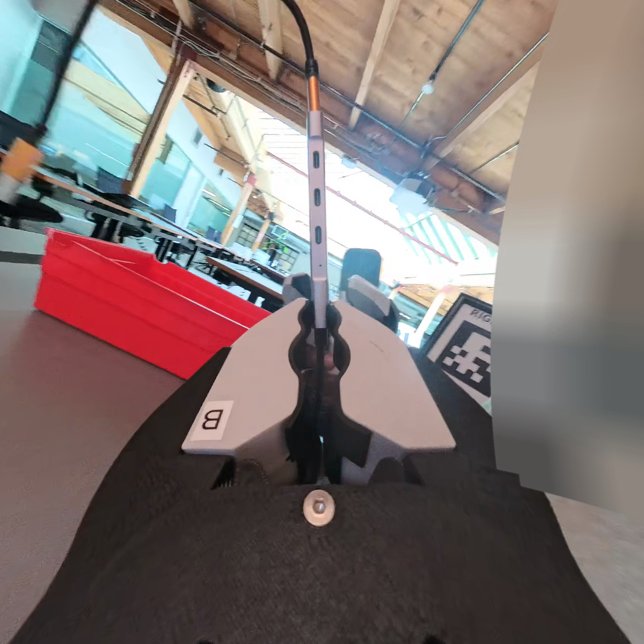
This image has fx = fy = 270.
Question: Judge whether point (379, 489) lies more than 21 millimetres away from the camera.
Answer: yep

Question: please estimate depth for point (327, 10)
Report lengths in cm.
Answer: 277.5

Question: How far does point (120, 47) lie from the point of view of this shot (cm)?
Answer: 411.8

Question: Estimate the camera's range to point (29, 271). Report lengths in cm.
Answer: 43.9

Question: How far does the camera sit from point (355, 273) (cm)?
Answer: 29.6

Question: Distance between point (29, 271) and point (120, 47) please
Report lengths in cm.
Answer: 608.4

